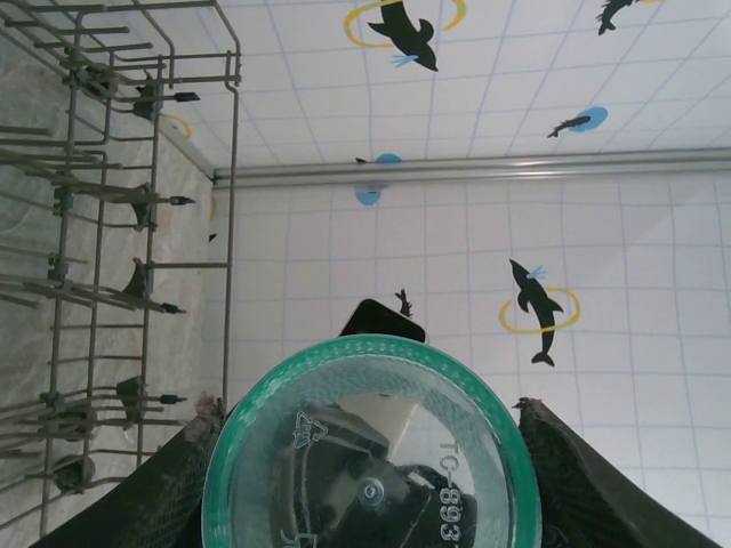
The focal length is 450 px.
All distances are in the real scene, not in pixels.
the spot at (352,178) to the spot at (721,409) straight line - 72.1 cm
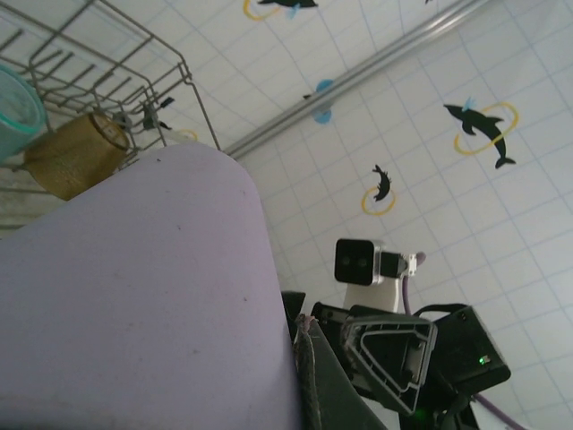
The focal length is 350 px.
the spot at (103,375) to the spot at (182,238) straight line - 4.0 cm
